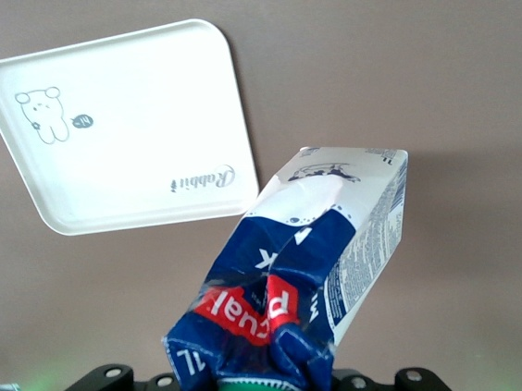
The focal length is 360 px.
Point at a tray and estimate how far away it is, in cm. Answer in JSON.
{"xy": [124, 131], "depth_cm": 43.6}
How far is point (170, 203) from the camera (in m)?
0.467
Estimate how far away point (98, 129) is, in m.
0.438
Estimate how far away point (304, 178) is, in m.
0.204
